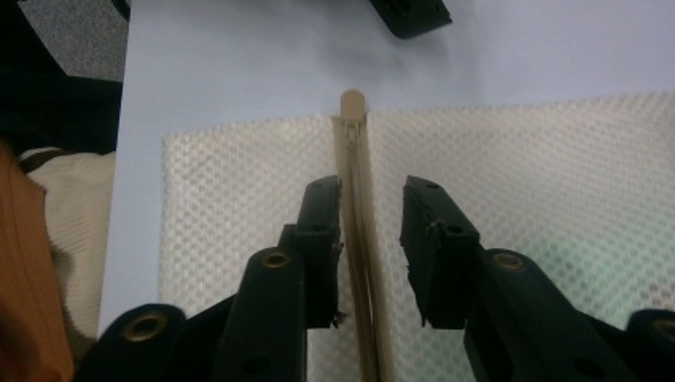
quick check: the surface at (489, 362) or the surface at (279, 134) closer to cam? the surface at (489, 362)
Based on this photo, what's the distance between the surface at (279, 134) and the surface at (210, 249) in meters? 0.057 m
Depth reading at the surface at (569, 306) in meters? 0.057 m
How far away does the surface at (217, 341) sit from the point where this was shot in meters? 0.065 m
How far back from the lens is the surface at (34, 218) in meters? 0.204 m
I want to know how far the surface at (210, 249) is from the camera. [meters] 0.140 m
